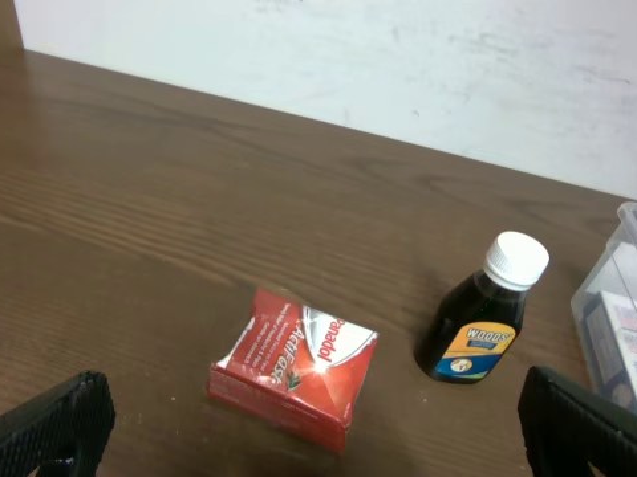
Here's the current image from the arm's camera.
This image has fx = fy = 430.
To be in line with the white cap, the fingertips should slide 0.115 meters right.
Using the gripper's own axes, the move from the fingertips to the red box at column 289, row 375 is 0.008 meters left, 0.103 meters down and 0.113 meters forward.
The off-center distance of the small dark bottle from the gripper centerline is 0.104 meters right.
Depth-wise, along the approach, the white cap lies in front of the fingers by 0.135 meters.
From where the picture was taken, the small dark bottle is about 0.262 meters away.
